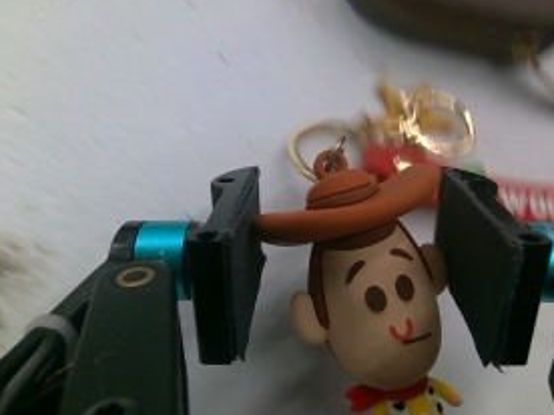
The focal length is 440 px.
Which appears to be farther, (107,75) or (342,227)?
(107,75)

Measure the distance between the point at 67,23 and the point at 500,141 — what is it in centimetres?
15.5

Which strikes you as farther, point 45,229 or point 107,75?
point 107,75

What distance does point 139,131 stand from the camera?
13.5 cm

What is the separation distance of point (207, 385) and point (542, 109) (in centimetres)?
15.0

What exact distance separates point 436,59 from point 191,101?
0.307 ft

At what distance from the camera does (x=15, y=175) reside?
0.125m

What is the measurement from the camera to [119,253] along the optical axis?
0.081m

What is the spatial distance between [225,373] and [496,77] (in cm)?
14.3

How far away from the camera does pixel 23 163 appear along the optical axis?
0.126 metres

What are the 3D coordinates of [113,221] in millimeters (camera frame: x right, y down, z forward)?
(-44, 4, 121)

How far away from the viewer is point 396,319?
8.0 centimetres

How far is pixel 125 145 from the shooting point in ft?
0.433

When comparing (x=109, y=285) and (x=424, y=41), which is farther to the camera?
(x=424, y=41)

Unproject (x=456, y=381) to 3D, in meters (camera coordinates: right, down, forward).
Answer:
(0.047, 0.046, 0.111)

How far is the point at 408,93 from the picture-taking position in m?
0.152

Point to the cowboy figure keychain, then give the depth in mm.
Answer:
[372,305], 81 mm

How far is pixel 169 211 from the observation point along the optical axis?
0.124m
